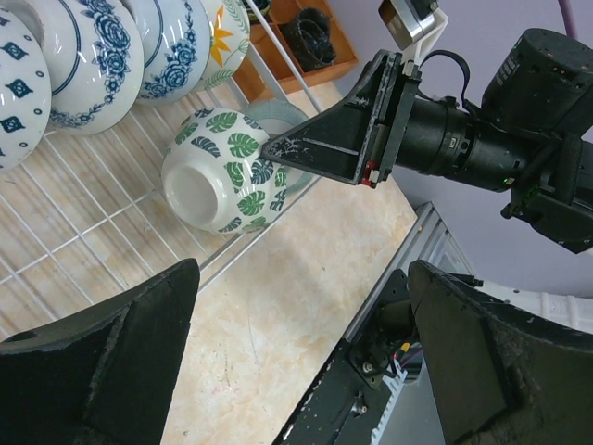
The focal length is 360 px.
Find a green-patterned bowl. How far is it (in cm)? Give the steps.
Location: (223, 189)
Opposite edges: (167, 153), (286, 192)
Span in the image = √((286 - 167)² + (192 - 153)²) = 125 px
Actual span ≈ 10.3 cm
Depth = focal length · actual span / span in the image = 360 · 10.3 / 125 = 29.7 cm
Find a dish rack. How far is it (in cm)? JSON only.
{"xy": [87, 220], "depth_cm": 34.0}
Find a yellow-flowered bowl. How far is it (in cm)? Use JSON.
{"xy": [227, 14], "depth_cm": 34.7}
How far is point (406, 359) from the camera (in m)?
0.571
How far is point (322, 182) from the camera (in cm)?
57.0
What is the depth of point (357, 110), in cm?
27.5
